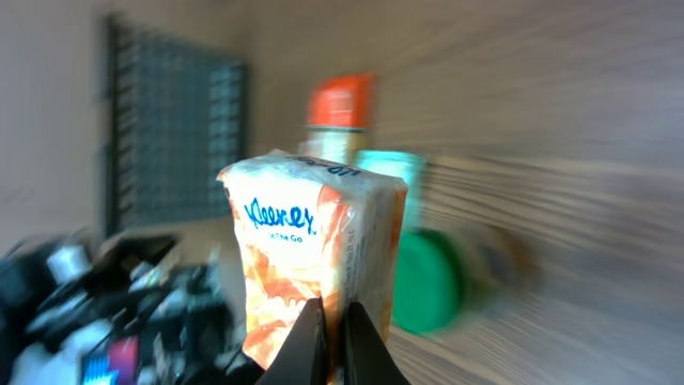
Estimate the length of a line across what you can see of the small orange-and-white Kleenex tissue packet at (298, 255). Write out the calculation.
Actual size ≈ 5.0 cm
Opposite edges: (242, 263), (398, 241)
Size in the image = √((398 − 242)² + (263 − 241)²) = 158 px
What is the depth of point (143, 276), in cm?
48.0
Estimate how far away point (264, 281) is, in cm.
10.8
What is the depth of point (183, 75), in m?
0.655
